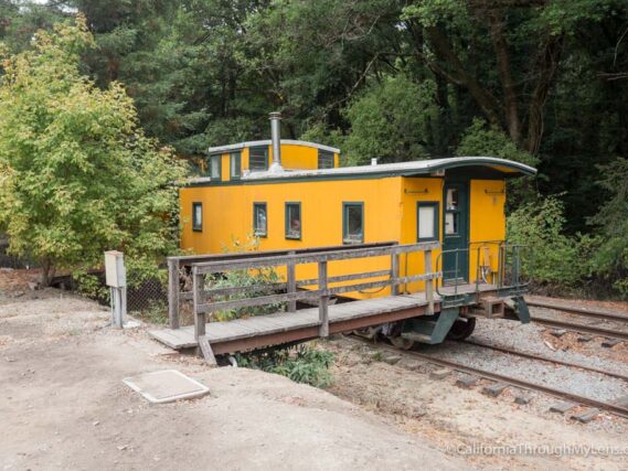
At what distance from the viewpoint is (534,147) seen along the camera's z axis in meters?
20.2

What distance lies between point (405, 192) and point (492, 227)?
284cm

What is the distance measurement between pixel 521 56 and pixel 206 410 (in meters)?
21.7

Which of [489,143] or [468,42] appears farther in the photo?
[468,42]

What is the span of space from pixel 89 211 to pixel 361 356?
6.24m

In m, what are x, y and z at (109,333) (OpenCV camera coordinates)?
(-2.86, 1.38, 8.02)

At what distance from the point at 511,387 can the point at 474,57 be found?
1884 centimetres

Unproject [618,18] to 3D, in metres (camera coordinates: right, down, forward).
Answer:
(10.60, -7.56, 19.81)

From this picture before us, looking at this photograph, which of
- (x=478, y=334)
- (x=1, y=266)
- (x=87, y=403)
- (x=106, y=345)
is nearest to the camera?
(x=87, y=403)

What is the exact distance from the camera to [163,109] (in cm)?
2046

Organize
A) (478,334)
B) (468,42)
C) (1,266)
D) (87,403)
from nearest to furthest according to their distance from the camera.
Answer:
(87,403)
(478,334)
(1,266)
(468,42)

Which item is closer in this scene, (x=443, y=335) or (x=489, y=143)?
(x=443, y=335)

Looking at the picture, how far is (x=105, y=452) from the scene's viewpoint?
177 inches

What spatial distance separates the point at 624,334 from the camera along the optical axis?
11.2m

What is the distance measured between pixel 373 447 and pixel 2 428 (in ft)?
10.6

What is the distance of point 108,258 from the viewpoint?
8.18m

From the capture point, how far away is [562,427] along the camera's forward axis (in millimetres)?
7348

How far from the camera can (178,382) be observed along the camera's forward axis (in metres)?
5.89

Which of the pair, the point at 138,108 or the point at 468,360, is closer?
the point at 468,360

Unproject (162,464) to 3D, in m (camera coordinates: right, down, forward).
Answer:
(-1.14, 1.72, 4.29)

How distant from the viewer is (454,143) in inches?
990

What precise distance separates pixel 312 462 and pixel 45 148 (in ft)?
32.6

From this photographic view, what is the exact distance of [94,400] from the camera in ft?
18.1
